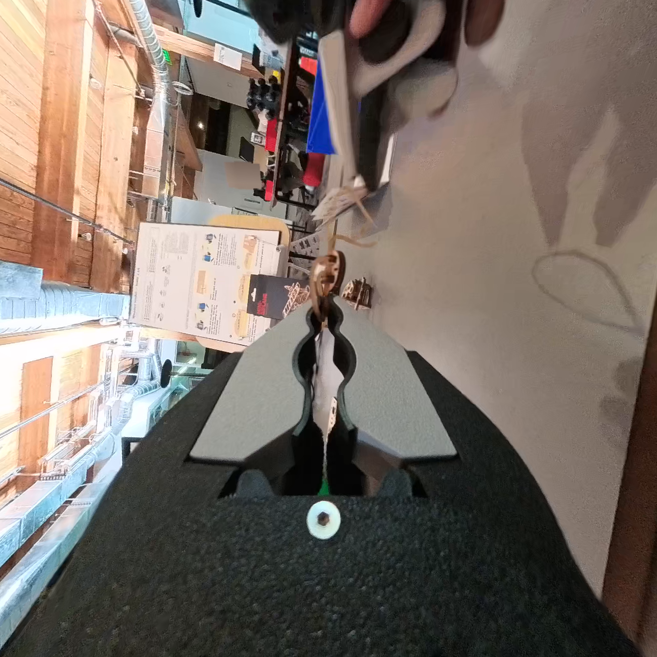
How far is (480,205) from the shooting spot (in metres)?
0.228

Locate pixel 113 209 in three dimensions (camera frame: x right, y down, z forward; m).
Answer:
(-3.562, -1.961, 4.558)

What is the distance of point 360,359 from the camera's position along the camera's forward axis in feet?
0.306

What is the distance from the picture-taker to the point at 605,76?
15.0 cm

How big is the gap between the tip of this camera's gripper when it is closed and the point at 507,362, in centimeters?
13.2

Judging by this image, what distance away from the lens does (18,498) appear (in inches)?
120.74

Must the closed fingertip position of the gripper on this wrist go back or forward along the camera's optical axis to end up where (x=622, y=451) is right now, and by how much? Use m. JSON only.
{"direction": "back", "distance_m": 0.026}

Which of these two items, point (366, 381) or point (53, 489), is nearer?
point (366, 381)

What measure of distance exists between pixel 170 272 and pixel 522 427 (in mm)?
813

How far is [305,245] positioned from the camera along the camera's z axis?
258.9 cm

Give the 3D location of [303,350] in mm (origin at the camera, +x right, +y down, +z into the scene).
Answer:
(-9, 8, 99)

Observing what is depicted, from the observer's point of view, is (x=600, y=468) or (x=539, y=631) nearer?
(x=539, y=631)

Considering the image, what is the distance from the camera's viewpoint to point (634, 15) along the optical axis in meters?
0.141

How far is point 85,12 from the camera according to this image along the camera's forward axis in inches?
128.08

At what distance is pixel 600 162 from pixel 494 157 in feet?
0.281

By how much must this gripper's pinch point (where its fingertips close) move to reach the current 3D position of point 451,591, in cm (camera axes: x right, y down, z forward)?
(1.9, 5.4, -11.1)

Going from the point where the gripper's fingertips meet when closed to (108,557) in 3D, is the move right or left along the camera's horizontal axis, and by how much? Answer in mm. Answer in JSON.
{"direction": "left", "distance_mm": 38}

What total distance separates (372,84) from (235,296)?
60.1cm

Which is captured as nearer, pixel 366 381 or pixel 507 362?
pixel 366 381

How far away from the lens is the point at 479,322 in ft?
0.705

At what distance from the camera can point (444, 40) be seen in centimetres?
15.5

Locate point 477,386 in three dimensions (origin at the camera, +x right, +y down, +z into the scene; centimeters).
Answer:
(11.3, 4.4, 20.9)

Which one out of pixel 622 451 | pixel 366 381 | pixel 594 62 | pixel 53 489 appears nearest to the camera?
pixel 366 381

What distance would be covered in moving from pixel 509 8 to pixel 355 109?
8.13 inches

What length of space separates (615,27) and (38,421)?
17.209 feet

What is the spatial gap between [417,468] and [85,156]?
235.62 inches

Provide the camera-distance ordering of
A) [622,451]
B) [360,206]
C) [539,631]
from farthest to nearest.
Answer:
1. [360,206]
2. [622,451]
3. [539,631]
